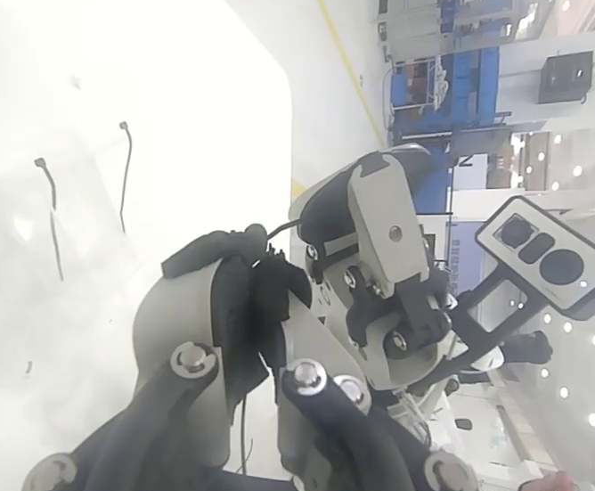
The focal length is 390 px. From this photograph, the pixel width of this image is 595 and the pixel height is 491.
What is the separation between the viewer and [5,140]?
24.1cm

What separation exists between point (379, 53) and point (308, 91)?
261.9 cm

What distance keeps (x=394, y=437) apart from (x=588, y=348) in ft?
23.83

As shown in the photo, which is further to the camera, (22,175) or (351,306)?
(22,175)

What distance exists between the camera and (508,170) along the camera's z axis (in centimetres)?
613.9

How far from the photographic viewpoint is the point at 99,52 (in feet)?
1.05

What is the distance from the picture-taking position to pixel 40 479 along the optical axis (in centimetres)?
6.5

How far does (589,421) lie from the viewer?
577.7 centimetres

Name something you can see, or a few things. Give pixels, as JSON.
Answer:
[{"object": "thin black strand", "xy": [244, 436]}]

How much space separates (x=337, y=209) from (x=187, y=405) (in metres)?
0.11

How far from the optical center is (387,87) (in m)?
5.62

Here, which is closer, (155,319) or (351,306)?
(155,319)

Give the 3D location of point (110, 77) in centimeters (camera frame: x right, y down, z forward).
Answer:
(-15.8, -13.9, 32.9)

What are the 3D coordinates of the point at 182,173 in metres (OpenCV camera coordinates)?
(-0.127, -0.076, 0.424)

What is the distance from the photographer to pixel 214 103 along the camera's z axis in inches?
19.18

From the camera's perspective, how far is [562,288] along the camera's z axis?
219mm

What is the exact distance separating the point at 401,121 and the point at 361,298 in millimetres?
5884

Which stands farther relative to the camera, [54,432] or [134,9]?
[134,9]
